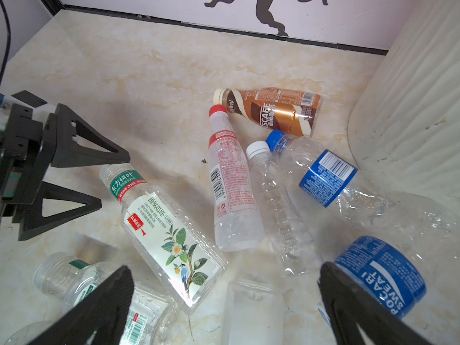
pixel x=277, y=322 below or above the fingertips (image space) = below
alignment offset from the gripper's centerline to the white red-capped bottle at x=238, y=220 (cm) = 1.6 to the right, 5.6 down
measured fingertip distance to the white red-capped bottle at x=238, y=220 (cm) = 11.2
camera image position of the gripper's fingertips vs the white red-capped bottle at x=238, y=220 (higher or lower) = lower
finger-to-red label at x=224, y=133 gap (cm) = 19.8
